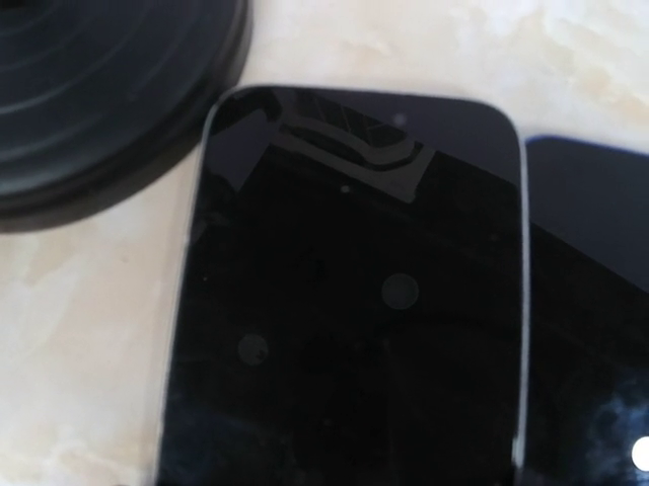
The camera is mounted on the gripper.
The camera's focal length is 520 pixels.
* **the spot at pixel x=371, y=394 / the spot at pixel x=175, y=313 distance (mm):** 41
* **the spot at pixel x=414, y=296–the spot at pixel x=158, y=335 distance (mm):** 53
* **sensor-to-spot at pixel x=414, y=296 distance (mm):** 99
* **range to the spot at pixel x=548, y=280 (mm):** 103
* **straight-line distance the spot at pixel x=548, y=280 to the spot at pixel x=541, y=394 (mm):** 24
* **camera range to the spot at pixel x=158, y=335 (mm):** 105
